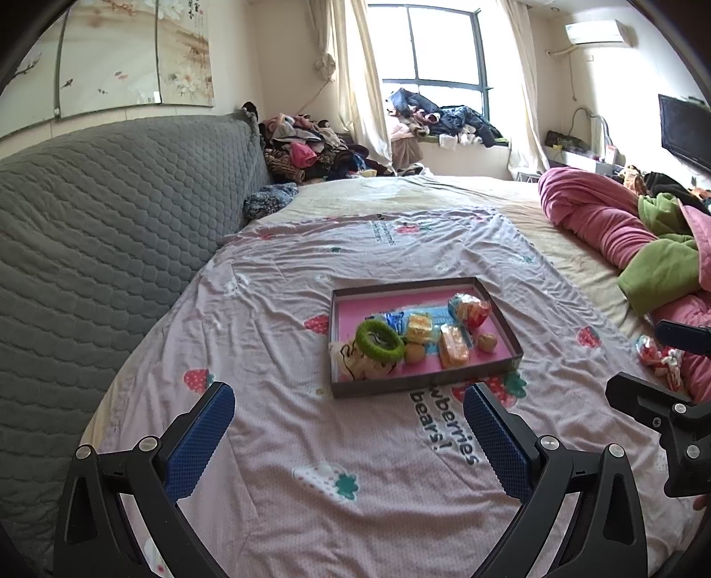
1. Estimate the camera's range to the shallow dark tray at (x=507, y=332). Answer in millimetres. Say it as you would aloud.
Four hundred thirteen millimetres.
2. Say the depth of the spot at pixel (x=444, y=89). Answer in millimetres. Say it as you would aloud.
Two thousand four hundred thirty millimetres.
